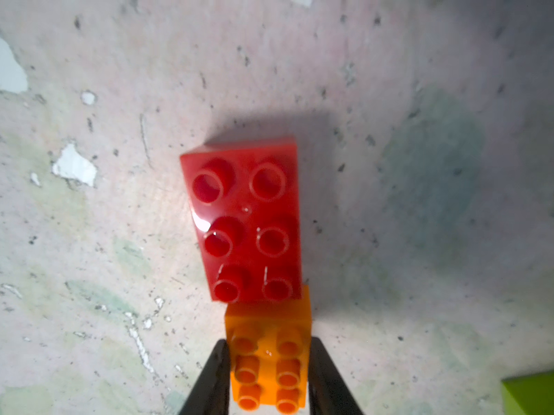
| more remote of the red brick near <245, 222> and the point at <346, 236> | The point at <346, 236>. |
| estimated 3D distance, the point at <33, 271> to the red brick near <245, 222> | 4.5in. |
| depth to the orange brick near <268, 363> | 3.4in. |
